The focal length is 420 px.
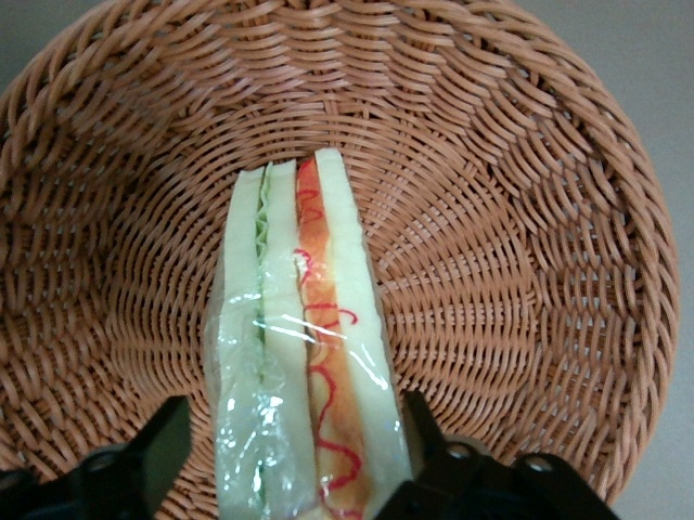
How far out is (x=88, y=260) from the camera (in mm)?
202

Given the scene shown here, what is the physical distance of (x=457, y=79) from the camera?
0.582 ft

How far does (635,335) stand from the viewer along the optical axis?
179 mm

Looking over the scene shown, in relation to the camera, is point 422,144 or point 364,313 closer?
point 364,313

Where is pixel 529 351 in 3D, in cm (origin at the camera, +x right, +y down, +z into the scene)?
(9.1, 4.4, 21.3)

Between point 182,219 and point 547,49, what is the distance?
17.5 cm

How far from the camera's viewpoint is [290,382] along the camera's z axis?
13.1 cm

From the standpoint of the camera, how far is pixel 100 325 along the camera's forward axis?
0.207m

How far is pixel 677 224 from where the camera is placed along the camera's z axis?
0.708ft

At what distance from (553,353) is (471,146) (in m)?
0.109

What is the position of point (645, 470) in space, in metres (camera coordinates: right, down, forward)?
(0.169, 0.118, 0.240)

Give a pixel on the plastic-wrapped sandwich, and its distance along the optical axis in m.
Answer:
[305,356], 0.134 m

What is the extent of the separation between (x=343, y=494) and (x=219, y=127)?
0.162 metres

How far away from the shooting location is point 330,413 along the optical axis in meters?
0.129

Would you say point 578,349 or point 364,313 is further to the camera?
point 578,349

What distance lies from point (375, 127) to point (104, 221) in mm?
137

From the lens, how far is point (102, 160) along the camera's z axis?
18.4 cm

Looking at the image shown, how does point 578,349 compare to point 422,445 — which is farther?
point 578,349
